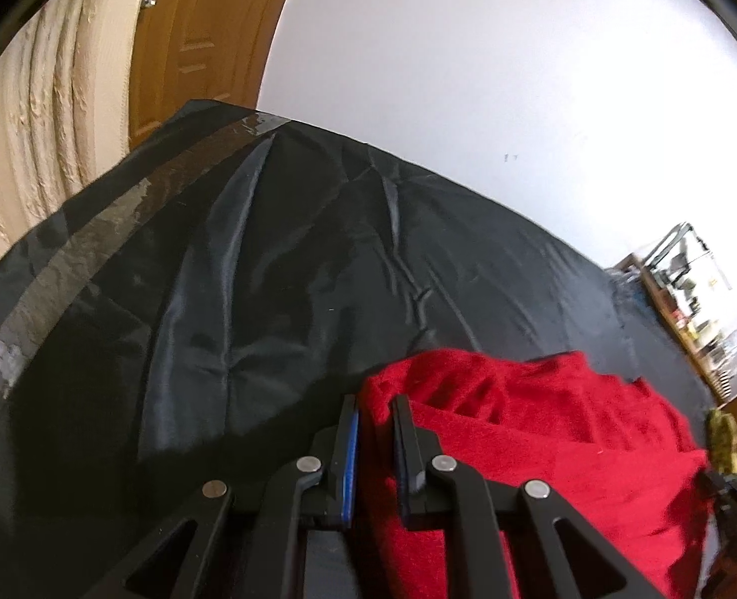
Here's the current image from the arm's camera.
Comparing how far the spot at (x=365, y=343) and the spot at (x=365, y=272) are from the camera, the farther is the spot at (x=365, y=272).
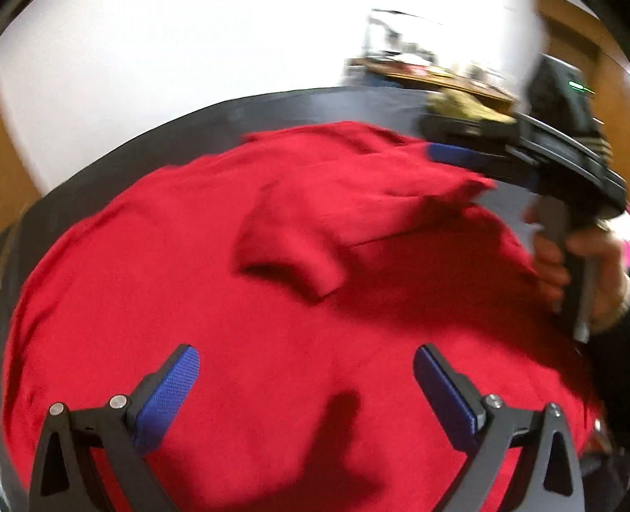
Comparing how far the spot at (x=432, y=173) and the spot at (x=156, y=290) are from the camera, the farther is the spot at (x=432, y=173).
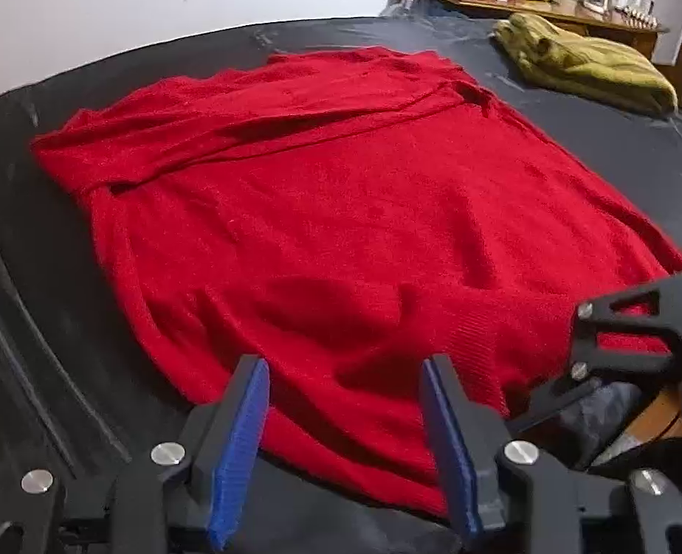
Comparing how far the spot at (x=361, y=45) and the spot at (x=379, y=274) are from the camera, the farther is the spot at (x=361, y=45).
